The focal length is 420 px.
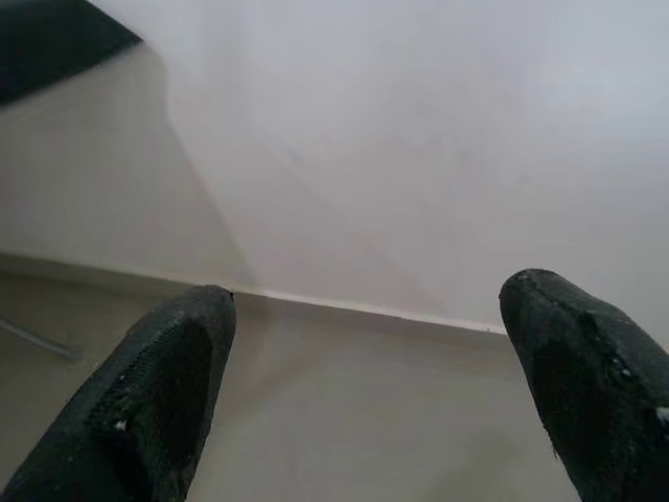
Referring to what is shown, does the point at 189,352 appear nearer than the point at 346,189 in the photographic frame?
Yes

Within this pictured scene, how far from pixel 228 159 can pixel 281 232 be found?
0.19 meters

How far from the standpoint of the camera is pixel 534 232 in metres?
0.82

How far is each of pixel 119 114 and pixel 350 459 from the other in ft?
2.60

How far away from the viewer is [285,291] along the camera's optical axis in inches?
40.25

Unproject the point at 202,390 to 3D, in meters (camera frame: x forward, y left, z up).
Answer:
(0.081, 0.025, -0.028)

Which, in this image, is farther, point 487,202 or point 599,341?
point 487,202

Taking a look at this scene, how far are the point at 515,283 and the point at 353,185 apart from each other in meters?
0.73

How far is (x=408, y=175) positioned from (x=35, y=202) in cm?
82.8

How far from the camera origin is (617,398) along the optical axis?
0.207 feet

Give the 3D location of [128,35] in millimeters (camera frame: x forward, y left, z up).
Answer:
(668, 327, 335)

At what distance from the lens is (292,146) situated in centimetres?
79.0

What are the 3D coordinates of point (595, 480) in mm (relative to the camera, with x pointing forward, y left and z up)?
(68, -42, -38)

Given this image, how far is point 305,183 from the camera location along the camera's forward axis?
2.714ft

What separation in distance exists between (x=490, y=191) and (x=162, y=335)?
0.79 metres

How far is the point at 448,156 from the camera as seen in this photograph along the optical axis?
75.8cm

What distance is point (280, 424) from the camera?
0.85 meters

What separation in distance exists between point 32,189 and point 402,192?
0.80 m

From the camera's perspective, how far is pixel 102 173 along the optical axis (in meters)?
0.88

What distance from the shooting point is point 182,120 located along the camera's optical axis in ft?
2.59
